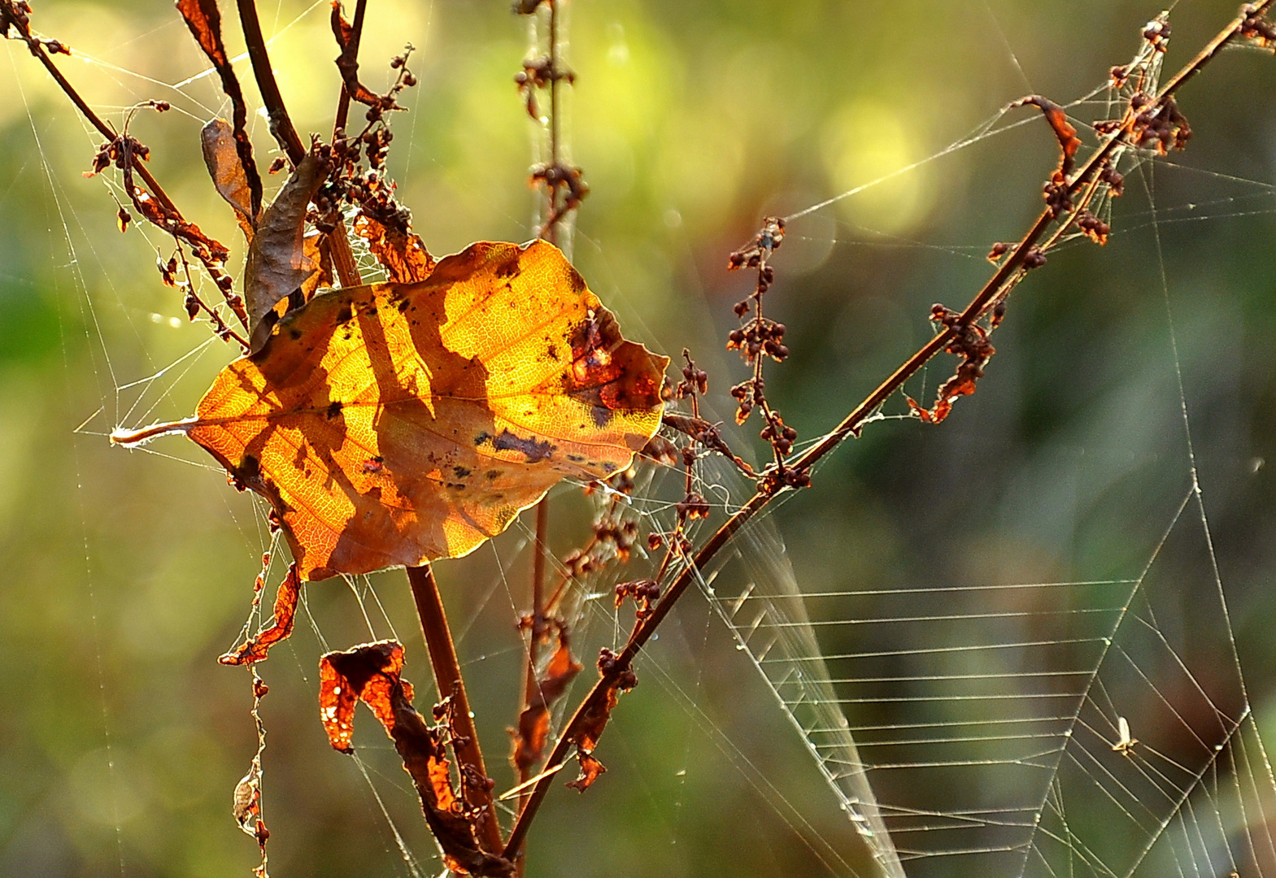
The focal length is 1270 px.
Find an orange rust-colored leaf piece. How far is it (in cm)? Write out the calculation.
Position in the image: (430, 407)
Edge pixels: (116, 441), (664, 358)
Size in pixels = sqrt((664 - 116)**2 + (441 - 358)**2) = 554 px
Physical size ~ 7.9 cm
Distance from the camera = focal length * physical size / size in pixels = 1270 * 7.9 / 554 = 18.1 cm
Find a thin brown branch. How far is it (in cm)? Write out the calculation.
Position in the image: (459, 700)
Edge pixels: (417, 567), (494, 853)
Size in pixels = sqrt((494 - 417)**2 + (853 - 567)**2) = 296 px
Physical size ~ 4.6 cm
Distance from the camera = focal length * physical size / size in pixels = 1270 * 4.6 / 296 = 19.7 cm
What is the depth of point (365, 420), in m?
0.182
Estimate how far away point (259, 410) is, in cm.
17.9
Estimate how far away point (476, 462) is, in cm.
18.1
